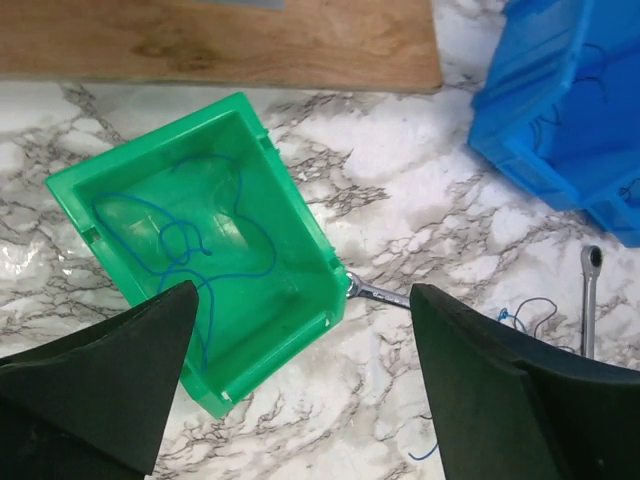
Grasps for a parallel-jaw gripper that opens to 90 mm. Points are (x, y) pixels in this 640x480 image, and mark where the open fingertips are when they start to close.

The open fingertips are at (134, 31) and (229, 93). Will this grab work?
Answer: No

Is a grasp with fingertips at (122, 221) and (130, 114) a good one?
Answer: No

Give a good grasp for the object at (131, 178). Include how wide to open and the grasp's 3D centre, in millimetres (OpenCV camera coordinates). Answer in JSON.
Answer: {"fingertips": [[103, 330], [181, 278]], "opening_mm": 53, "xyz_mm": [-109, 36, 237]}

